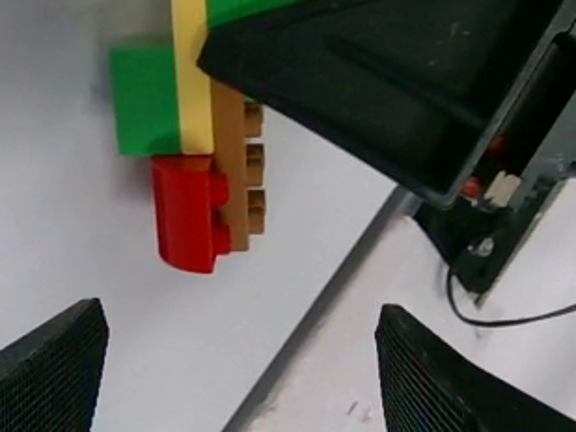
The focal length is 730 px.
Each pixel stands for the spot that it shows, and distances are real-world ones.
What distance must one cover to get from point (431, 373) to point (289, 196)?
0.642ft

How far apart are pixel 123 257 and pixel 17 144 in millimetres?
55

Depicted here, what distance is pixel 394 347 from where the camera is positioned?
13.2 centimetres

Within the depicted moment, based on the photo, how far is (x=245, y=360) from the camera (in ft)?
0.989

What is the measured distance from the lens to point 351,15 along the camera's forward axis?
0.190m

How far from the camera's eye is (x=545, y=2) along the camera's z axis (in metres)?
0.180

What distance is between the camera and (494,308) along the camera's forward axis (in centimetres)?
41.5

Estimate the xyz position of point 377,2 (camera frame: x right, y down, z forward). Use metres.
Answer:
(0.023, -0.055, 0.188)

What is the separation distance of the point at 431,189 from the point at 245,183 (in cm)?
5.4

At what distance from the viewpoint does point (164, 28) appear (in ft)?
0.801

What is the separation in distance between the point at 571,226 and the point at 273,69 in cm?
31.2

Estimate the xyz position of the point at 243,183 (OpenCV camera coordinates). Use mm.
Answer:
(-13, -9, 213)

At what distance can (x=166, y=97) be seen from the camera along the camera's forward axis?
0.206 metres

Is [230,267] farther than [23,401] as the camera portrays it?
Yes

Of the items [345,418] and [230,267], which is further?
[345,418]

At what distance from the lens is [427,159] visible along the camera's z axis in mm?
198

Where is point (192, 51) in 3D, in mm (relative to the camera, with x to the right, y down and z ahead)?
(-26, -45, 200)

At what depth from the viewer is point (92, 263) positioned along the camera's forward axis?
247 mm

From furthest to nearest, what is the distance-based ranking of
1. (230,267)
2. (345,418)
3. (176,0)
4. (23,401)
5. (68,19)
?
(345,418)
(230,267)
(68,19)
(176,0)
(23,401)

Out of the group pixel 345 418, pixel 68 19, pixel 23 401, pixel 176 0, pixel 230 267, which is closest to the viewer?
pixel 23 401

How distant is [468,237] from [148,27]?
0.635ft

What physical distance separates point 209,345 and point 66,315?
15.9 centimetres

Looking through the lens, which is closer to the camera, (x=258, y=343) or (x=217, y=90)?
(x=217, y=90)
